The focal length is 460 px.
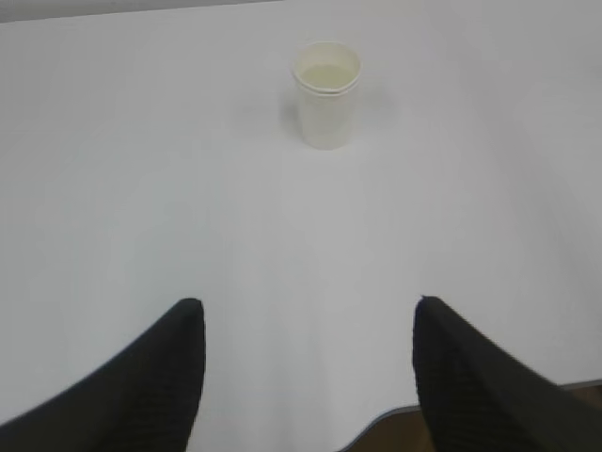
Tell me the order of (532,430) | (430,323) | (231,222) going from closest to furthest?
(532,430) → (430,323) → (231,222)

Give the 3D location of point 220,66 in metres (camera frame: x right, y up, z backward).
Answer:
(-0.101, 0.181, -0.581)

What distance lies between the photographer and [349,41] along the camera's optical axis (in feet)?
1.994

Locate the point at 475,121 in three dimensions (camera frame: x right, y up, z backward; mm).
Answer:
(193, 98, -514)

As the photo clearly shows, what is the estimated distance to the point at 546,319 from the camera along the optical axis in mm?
375

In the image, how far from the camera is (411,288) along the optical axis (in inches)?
15.49

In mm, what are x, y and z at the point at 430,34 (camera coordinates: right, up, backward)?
(170, 232, -613)

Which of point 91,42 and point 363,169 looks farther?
point 91,42

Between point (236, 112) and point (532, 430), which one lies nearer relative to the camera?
point (532, 430)

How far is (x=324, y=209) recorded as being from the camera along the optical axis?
17.54 inches

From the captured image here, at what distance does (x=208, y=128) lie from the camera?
51.5 cm

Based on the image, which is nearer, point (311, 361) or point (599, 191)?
point (311, 361)

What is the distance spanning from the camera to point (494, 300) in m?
0.385

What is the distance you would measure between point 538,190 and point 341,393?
27.6 centimetres

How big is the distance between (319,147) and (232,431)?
283 millimetres

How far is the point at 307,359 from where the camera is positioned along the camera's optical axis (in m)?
0.359

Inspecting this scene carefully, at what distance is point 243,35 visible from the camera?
62.0 centimetres

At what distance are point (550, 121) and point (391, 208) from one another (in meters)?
0.220

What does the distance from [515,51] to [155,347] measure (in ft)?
2.044

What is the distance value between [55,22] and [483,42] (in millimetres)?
577

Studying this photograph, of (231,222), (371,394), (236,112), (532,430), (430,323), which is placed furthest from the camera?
(236,112)

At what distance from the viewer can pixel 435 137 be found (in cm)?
50.0

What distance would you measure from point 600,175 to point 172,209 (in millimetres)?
423
